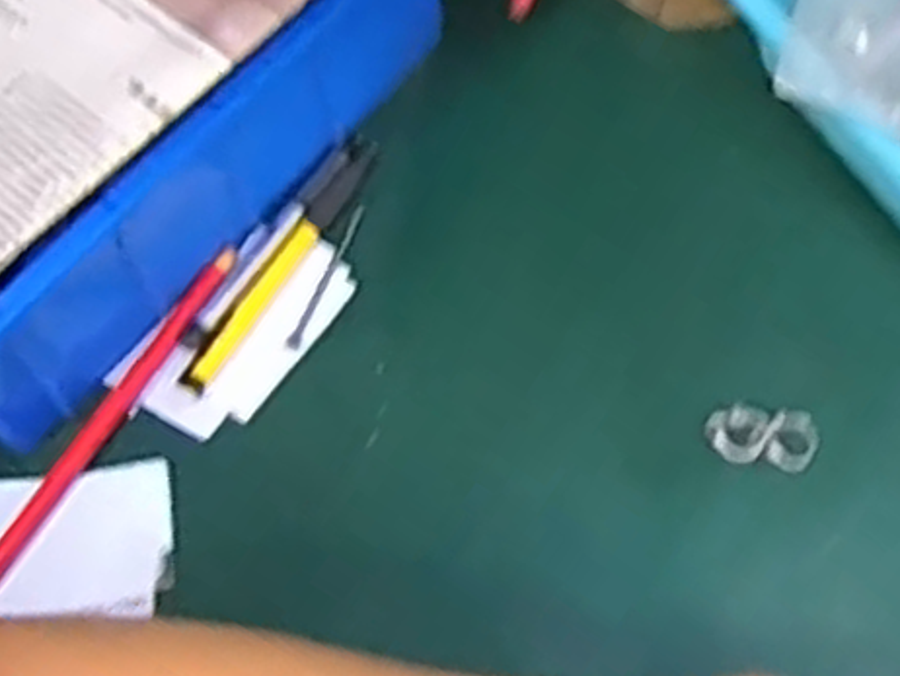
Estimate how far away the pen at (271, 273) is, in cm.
55.7
